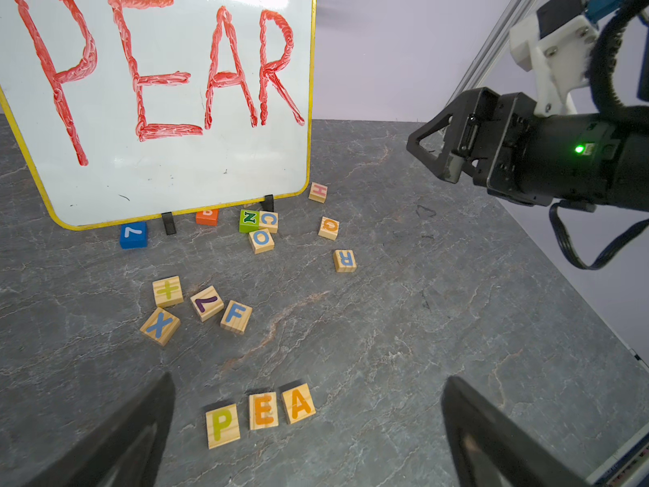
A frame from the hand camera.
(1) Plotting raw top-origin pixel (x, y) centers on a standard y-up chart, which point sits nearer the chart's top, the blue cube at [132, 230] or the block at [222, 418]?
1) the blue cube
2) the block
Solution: 2
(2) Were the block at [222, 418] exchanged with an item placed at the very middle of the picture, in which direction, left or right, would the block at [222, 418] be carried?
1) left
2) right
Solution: 2
